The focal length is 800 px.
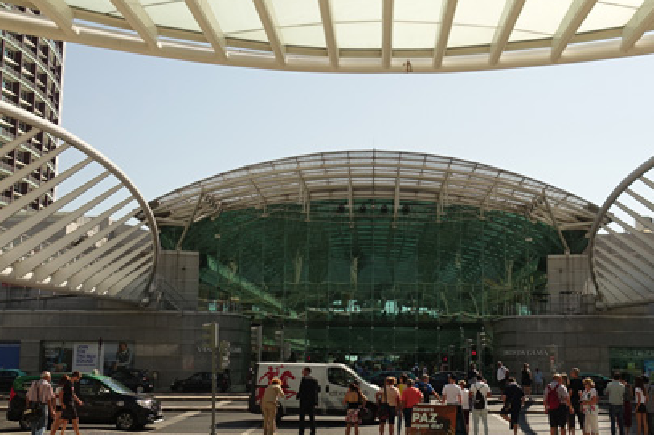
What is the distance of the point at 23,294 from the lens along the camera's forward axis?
1771 inches

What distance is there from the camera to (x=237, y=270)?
45.6m

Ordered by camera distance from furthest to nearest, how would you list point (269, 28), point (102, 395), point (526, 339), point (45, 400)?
point (526, 339), point (102, 395), point (45, 400), point (269, 28)

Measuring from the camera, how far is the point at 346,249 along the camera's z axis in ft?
147

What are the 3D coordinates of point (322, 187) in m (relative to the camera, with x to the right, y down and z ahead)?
(-0.23, -1.69, 44.33)

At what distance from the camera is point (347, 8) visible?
520 inches

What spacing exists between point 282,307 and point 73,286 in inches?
576

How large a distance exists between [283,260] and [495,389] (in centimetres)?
1445

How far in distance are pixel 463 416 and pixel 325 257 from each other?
1502 inches

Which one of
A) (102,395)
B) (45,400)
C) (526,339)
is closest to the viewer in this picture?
(45,400)

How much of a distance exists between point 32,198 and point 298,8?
15.2 metres

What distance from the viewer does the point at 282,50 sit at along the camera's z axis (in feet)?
47.0

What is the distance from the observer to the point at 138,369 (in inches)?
1684

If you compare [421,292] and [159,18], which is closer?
[159,18]

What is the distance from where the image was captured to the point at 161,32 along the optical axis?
14274 millimetres

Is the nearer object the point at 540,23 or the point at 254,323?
the point at 540,23

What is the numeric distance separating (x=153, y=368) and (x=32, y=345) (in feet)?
21.4

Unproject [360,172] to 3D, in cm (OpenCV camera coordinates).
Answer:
(180, -234, 4152)

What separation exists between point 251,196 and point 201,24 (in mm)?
32889

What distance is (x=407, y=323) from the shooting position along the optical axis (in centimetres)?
4397

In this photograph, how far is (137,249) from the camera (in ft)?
127

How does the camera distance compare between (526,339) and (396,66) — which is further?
(526,339)

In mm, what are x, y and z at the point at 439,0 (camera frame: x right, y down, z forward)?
(1812, -3474, 12700)
